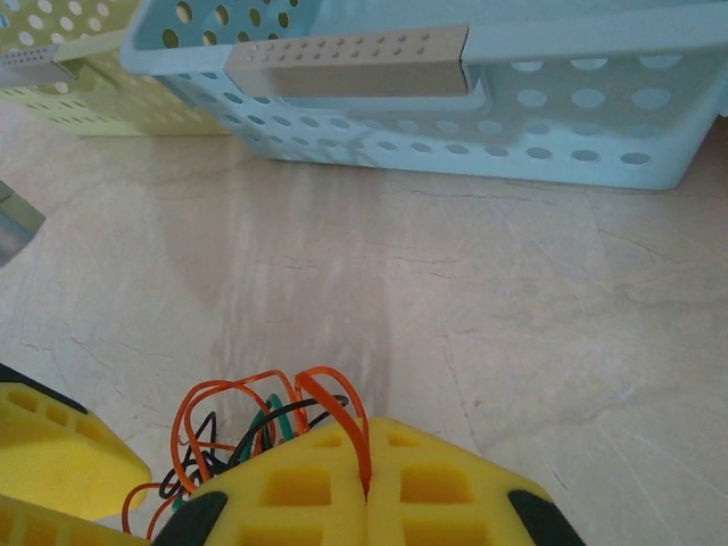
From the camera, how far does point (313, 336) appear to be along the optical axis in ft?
0.637

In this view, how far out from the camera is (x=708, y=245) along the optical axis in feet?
0.472

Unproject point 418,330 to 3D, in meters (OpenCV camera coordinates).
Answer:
(0.023, 0.022, 0.175)

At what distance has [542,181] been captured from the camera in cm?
17.5

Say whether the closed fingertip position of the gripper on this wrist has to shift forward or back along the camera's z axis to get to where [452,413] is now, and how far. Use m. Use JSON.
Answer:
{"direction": "forward", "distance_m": 0.066}

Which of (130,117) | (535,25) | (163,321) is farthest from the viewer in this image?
(130,117)

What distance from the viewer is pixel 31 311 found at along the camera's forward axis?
29.0cm

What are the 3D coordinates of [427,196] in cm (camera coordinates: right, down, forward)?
(3.0, -3.4, 19.4)

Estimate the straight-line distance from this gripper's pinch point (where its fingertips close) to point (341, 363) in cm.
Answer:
9.1

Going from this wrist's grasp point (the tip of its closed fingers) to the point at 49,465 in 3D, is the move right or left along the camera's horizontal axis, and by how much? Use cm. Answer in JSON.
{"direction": "left", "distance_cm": 10.3}

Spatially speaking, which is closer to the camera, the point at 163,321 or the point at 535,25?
the point at 535,25

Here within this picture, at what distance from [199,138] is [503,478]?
270mm

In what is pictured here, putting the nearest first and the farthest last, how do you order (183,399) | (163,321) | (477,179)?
1. (477,179)
2. (183,399)
3. (163,321)

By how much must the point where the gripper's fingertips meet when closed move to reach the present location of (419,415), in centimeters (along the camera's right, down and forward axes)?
(2.1, 1.7, 7.1)

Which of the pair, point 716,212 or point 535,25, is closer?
point 535,25

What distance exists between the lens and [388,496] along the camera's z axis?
0.207 ft

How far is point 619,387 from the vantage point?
0.461 feet

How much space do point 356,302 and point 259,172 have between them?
0.332ft

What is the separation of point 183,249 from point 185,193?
0.125ft

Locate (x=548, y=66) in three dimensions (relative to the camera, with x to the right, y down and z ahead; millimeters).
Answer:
(46, -51, 108)

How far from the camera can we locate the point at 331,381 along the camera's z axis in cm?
18.2

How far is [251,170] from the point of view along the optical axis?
247mm

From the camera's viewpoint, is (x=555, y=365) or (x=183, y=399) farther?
(x=183, y=399)

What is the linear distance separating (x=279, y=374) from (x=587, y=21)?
0.531 feet

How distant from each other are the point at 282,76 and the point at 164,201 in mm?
165

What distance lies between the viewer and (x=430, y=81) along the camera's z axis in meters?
0.116

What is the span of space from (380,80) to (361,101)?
30mm
